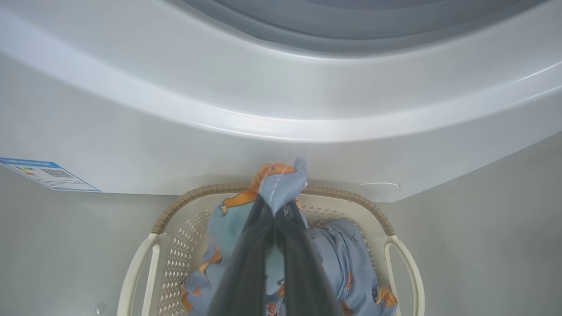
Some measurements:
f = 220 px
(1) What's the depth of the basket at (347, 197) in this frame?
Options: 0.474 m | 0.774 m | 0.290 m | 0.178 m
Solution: 0.290 m
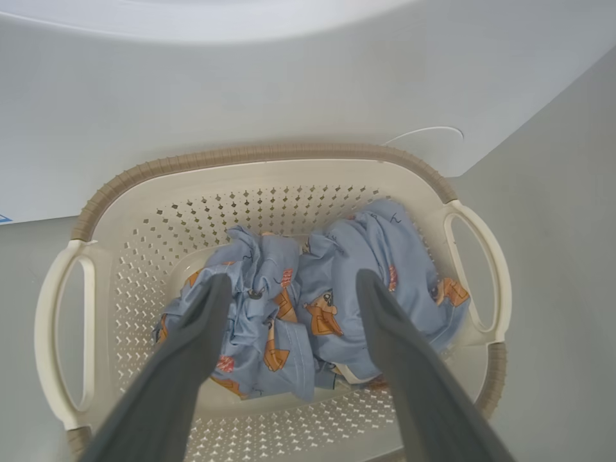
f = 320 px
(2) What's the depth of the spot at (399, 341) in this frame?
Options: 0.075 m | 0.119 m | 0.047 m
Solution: 0.075 m
